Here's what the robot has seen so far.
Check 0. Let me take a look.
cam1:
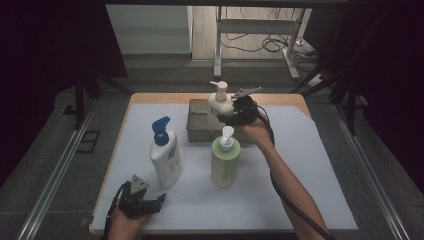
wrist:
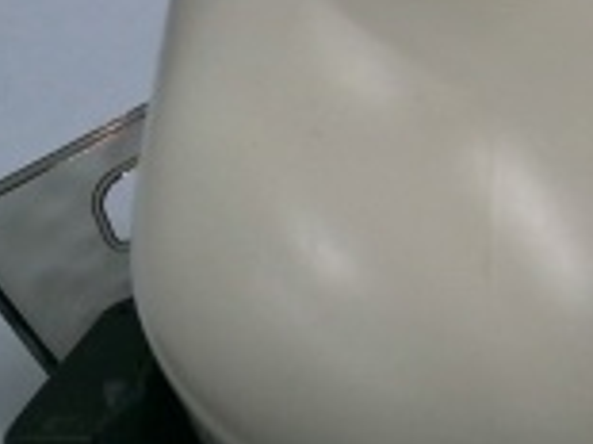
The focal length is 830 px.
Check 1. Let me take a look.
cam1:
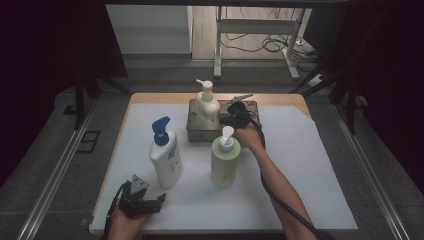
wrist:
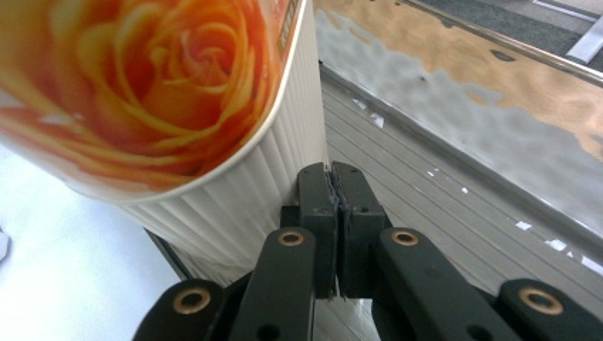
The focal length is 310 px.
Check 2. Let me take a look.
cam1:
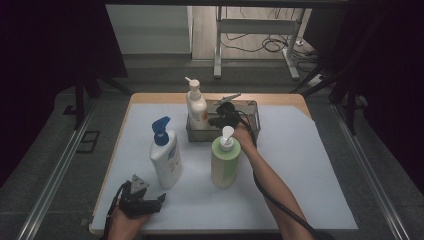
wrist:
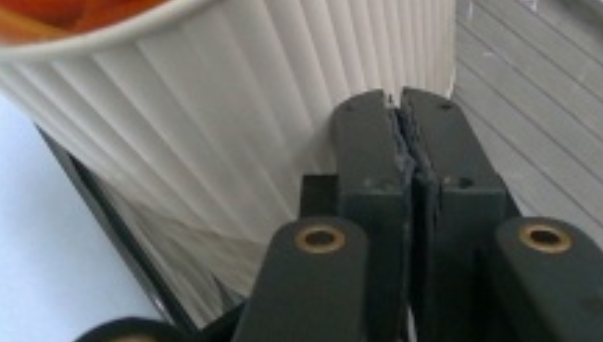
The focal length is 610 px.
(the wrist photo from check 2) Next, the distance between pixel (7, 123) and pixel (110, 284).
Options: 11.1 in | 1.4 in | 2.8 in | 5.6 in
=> 2.8 in
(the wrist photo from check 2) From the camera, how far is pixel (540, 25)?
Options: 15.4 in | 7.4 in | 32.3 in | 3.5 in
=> 7.4 in
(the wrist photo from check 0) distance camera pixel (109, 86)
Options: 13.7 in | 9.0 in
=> 13.7 in
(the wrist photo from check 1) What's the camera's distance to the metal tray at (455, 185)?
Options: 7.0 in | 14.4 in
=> 7.0 in
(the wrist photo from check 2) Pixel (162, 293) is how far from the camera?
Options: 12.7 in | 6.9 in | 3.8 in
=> 6.9 in
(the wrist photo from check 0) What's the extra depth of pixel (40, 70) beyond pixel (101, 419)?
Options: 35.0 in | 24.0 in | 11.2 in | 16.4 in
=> 11.2 in
